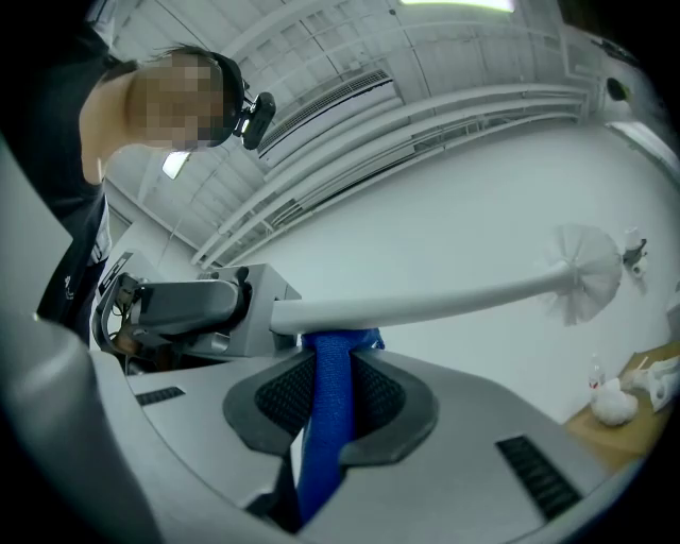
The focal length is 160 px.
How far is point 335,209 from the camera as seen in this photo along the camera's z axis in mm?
1489

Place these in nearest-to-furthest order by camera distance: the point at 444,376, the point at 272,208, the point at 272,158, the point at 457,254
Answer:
the point at 444,376 → the point at 457,254 → the point at 272,158 → the point at 272,208

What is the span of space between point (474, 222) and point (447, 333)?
2.102ft

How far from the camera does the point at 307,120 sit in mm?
968

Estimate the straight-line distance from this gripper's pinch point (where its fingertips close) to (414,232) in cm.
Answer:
98.2

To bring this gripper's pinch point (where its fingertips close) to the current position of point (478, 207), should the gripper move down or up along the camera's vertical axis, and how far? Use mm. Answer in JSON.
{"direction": "up", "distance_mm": 416}

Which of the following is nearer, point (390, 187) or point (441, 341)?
point (441, 341)

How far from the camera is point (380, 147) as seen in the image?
3.541 ft

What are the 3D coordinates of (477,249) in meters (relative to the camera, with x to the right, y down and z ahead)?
(0.718, -0.093, 0.662)

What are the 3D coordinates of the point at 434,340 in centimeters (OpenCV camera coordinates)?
(41.0, 31.1, 58.4)

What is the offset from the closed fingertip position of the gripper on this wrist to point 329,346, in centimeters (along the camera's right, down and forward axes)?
(0.2, -0.3, -1.2)

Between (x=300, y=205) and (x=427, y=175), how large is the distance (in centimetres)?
122.2

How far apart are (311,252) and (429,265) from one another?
0.898 metres

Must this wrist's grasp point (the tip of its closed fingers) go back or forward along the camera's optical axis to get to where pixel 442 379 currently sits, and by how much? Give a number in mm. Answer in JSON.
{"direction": "back", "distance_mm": 48}

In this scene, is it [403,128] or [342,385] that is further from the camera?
[403,128]

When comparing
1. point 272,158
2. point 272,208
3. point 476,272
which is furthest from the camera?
point 272,208

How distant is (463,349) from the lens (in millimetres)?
504

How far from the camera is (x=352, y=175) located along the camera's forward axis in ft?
4.459

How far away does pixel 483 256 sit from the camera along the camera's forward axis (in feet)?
2.057

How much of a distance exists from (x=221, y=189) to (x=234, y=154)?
18.28 inches

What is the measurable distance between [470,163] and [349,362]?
1638 millimetres

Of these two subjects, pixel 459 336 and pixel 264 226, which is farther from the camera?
pixel 264 226

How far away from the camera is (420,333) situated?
2.068 ft

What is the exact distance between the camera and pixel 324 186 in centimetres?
143.0

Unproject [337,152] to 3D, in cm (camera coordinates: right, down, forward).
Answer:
(0.0, -96.9, 117.9)

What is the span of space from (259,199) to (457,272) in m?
1.642

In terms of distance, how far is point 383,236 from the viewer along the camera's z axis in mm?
1026
